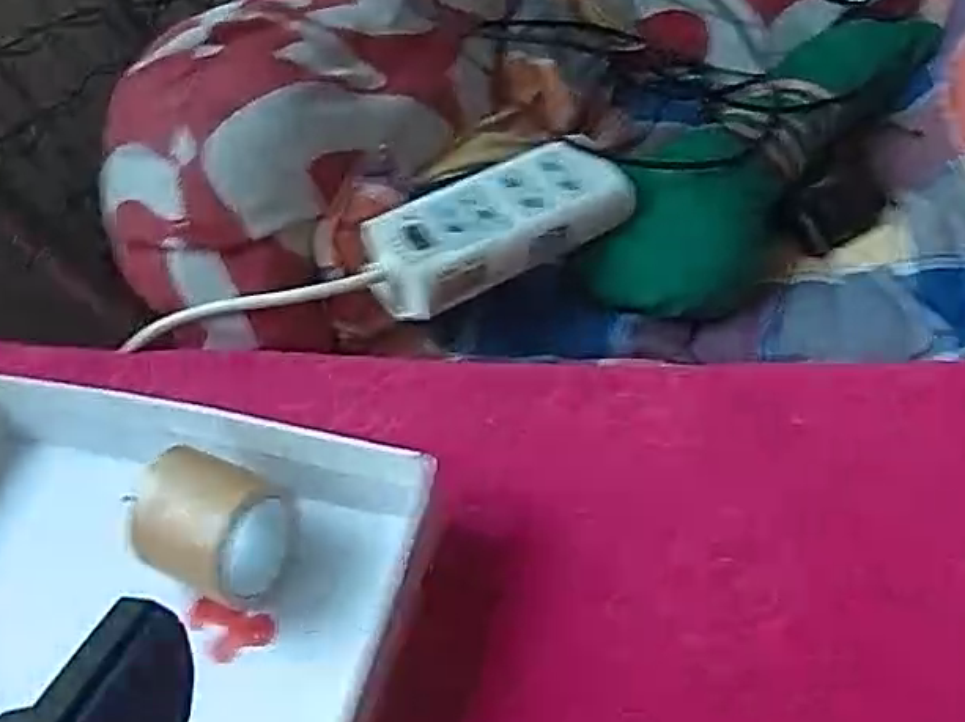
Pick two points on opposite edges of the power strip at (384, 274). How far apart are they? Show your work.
Physical span: about 4.8 cm
Endpoints: (364, 231), (406, 321)
Span in the image = sqrt((406 - 364)^2 + (321 - 231)^2) = 99 px
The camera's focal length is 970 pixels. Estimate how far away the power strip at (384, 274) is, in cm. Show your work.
Distance from the camera = focal length * physical span / span in the image = 970 * 4.8 / 99 = 47.0 cm
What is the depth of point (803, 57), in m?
0.598
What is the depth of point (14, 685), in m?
0.323
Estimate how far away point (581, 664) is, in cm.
32.1
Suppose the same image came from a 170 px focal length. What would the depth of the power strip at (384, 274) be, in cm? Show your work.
Distance from the camera = focal length * physical span / span in the image = 170 * 4.8 / 99 = 8.2 cm
